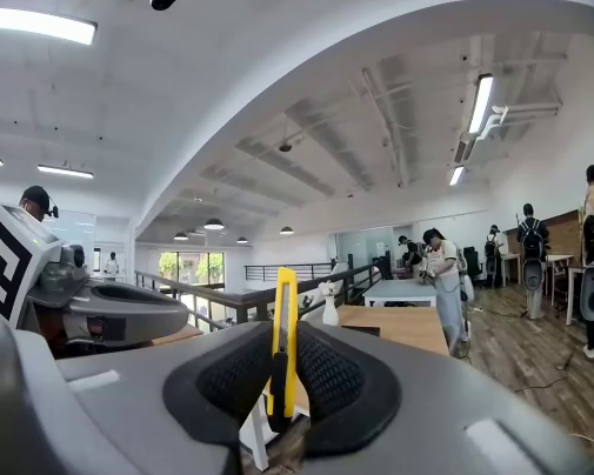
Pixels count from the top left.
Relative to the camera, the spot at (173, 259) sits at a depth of 640cm.
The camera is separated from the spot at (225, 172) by 456cm.
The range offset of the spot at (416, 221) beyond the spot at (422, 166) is 100cm.
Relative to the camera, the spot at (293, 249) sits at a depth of 766cm.
